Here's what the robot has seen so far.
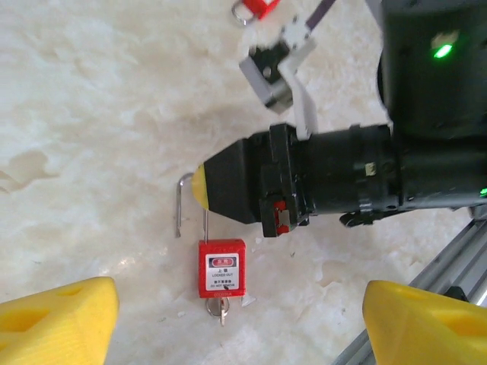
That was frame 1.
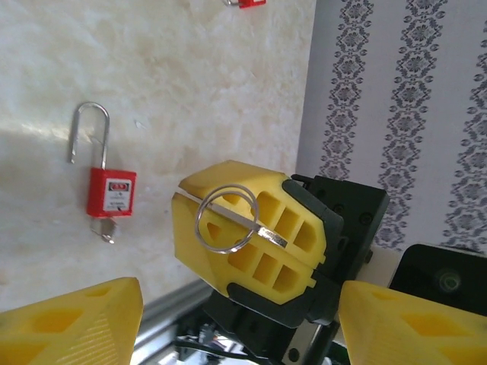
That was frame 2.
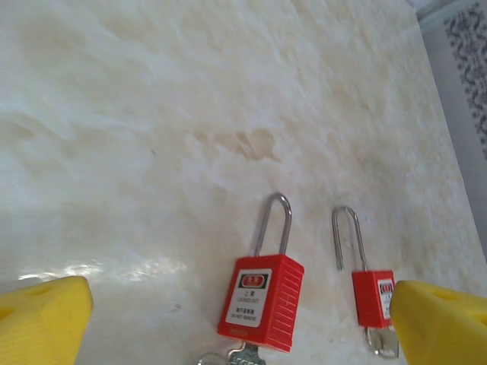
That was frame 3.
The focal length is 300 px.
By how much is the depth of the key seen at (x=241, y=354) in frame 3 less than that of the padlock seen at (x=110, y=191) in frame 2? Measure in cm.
12.5 cm
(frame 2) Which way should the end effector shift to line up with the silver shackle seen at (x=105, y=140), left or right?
left
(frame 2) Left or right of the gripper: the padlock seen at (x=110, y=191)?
left
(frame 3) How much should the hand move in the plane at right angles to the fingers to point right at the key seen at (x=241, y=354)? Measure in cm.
right: 0.1 cm and down: 7.4 cm
